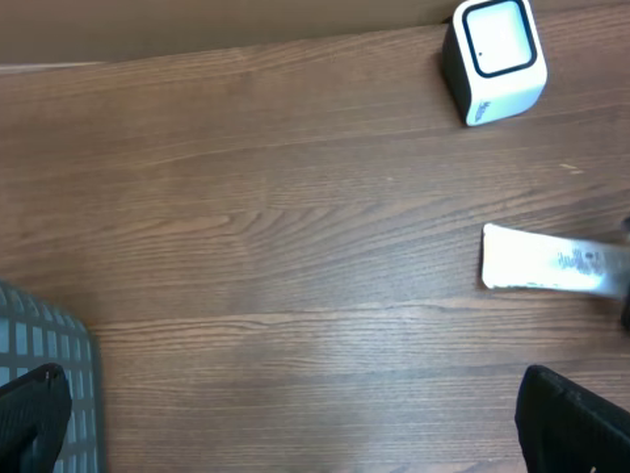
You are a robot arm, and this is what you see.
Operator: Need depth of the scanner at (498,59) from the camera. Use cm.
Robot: About 49.5 centimetres.
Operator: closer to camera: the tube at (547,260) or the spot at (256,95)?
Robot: The tube at (547,260).
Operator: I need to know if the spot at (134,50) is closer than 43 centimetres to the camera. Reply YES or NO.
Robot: NO.
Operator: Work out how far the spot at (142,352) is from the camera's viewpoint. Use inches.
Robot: About 18.6 inches.
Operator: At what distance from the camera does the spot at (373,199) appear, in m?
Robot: About 0.522 metres.
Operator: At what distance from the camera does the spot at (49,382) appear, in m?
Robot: About 0.084 metres.
